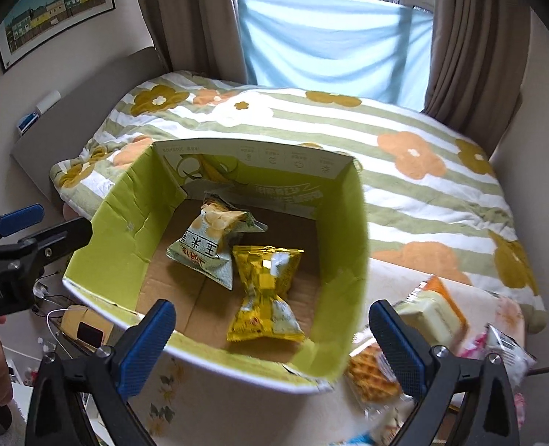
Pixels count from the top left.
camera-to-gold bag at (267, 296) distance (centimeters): 23.5
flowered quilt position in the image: (345, 132)
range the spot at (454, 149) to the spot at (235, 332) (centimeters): 106.5
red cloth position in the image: Not in this picture
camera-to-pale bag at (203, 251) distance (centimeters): 26.0
